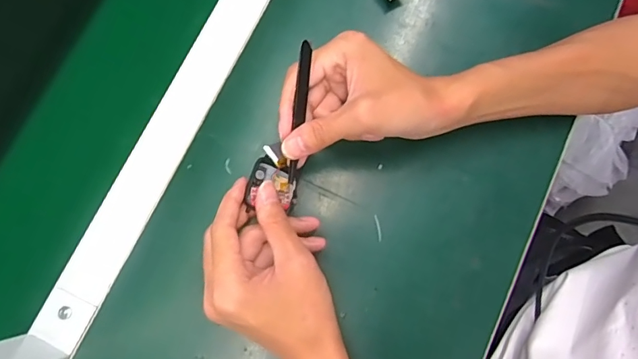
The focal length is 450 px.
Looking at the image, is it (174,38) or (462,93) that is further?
(174,38)

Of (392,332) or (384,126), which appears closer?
(384,126)

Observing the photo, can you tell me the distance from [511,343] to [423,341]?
16.6 centimetres

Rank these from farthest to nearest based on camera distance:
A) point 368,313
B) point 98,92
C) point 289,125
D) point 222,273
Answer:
point 98,92
point 368,313
point 289,125
point 222,273

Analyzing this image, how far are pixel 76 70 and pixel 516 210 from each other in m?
0.440

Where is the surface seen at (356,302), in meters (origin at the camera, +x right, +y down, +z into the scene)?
(0.031, 0.101, 0.369)

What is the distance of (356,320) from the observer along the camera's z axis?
365 millimetres

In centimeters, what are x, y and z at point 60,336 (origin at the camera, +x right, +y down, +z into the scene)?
(-20.4, 12.4, 35.5)

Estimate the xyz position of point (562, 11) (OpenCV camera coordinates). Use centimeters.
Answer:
(23.0, -15.9, 42.4)

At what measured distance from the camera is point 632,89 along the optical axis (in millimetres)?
367

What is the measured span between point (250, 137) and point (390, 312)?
18.9 cm

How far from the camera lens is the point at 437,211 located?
386mm

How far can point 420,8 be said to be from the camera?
1.369ft

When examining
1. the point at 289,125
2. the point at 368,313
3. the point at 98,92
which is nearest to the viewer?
the point at 289,125

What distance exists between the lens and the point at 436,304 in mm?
369

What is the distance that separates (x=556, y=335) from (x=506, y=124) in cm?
20.4

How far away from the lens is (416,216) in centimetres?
38.4

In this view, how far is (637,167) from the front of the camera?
1.139 metres

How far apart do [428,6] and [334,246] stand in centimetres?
23.8

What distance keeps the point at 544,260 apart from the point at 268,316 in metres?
0.352

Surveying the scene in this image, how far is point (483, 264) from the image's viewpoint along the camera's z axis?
1.242 feet

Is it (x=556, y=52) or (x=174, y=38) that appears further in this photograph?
(x=174, y=38)

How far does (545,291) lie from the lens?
0.471 metres
